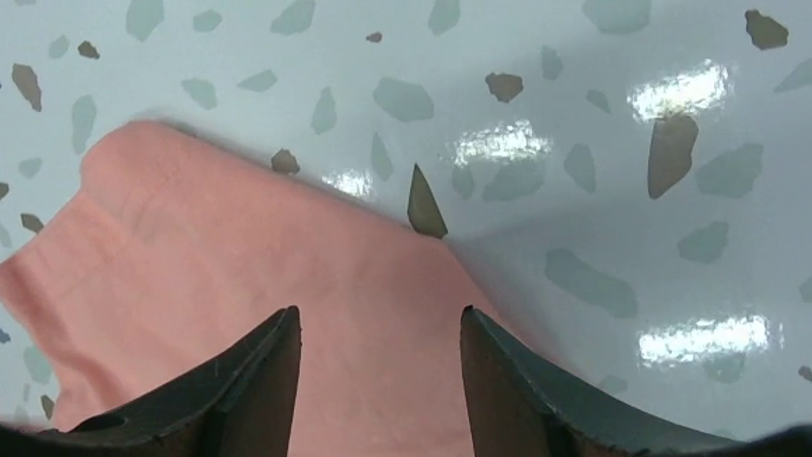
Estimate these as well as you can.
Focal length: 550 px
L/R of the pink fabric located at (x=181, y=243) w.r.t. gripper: left
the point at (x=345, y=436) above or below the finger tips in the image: below
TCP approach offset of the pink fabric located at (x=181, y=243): 59 mm
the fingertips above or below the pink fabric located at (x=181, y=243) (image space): below
